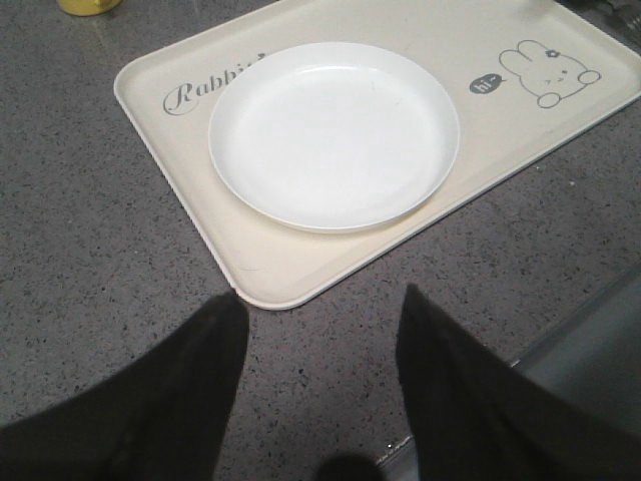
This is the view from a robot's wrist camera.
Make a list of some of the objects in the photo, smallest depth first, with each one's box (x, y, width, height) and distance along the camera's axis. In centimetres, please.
white plate: [209, 42, 251, 190], 37.6 cm
cream rabbit tray: [114, 0, 527, 310], 40.1 cm

